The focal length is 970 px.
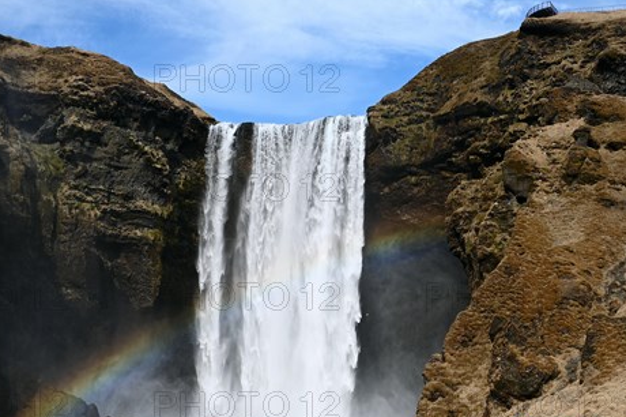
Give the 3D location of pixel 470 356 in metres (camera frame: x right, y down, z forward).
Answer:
(8.31, 7.81, 51.46)

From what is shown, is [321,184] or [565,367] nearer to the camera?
[565,367]

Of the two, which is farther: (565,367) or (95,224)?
(95,224)

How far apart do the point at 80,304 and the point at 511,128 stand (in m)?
36.2

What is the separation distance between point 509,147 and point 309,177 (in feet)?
68.1

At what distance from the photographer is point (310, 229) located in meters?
78.4

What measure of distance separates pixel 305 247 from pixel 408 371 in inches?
533

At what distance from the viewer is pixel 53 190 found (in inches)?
3083

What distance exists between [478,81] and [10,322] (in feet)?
132

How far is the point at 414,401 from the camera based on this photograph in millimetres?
71067

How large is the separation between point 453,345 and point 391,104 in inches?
1112

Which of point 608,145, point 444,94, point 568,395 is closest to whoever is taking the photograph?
point 568,395

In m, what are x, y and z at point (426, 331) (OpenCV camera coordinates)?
(8.34, 9.04, 71.36)

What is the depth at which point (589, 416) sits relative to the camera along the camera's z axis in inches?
1592

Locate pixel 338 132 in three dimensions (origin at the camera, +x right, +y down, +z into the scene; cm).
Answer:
(203, -609, 7857)

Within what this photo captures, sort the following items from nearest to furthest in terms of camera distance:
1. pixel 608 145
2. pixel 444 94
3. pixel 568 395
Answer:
pixel 568 395 < pixel 608 145 < pixel 444 94

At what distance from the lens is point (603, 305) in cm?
4713

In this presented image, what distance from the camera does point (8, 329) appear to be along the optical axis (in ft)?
247

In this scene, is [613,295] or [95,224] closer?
[613,295]

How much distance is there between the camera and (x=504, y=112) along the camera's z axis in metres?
67.6

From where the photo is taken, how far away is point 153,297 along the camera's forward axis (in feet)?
255

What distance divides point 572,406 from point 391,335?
31241 millimetres

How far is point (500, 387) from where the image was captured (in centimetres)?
4662
